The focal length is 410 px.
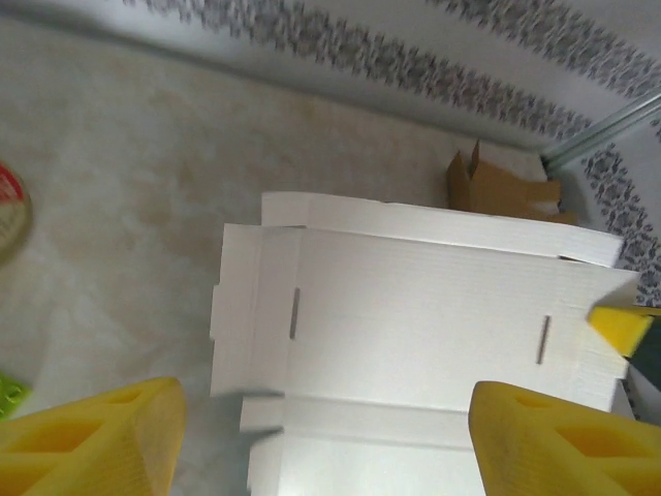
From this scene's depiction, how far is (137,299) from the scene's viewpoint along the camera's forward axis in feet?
1.225

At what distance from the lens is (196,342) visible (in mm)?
385

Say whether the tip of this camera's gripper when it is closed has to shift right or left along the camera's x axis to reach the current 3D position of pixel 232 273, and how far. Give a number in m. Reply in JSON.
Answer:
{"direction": "left", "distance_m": 0.065}

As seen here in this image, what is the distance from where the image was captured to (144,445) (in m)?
0.075

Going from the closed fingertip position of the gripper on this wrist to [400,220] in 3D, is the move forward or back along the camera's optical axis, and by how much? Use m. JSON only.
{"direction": "forward", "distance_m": 0.202}

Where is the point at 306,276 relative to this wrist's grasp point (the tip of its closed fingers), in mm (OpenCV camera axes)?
(-14, -16, 208)

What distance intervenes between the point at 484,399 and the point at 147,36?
0.549 metres

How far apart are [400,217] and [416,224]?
1.4cm

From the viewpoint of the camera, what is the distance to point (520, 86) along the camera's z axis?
0.666m

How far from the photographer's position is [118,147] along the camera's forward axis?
416mm

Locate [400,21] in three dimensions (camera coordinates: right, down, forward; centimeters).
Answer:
(9.8, -29.6, 51.8)

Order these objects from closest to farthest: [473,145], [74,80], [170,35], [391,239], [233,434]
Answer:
[391,239]
[233,434]
[74,80]
[170,35]
[473,145]

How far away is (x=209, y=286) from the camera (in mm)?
410

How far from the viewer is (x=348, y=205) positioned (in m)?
0.291

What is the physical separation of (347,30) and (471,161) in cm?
32.3

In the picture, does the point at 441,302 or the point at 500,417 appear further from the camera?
the point at 441,302

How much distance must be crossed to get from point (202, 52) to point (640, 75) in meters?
0.713

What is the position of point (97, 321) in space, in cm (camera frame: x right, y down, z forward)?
(-19.7, 6.1, 35.1)

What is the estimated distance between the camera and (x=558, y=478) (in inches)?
2.38

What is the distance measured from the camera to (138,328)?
0.365m

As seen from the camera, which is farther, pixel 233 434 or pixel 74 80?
pixel 74 80

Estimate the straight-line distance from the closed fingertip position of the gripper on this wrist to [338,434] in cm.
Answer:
24.7

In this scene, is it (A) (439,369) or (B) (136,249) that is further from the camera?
(B) (136,249)

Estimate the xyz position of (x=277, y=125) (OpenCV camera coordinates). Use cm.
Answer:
(-6.0, -16.4, 53.0)

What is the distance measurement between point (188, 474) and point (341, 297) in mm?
205

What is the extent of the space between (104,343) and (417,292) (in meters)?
0.267

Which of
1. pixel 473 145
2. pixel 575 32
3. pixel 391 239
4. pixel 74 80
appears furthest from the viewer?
pixel 473 145
